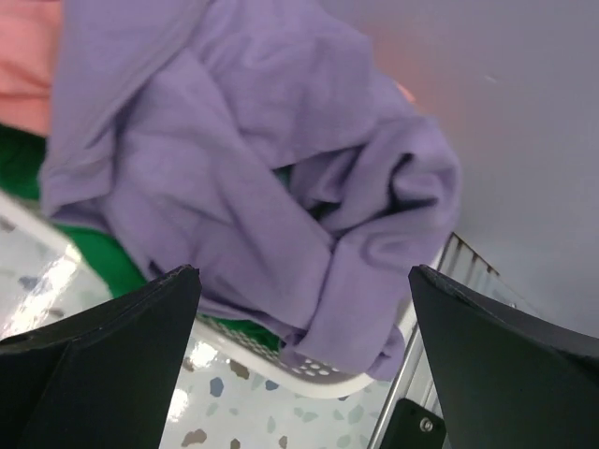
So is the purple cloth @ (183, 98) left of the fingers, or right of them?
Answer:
left
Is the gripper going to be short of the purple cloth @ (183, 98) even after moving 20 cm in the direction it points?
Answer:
nope
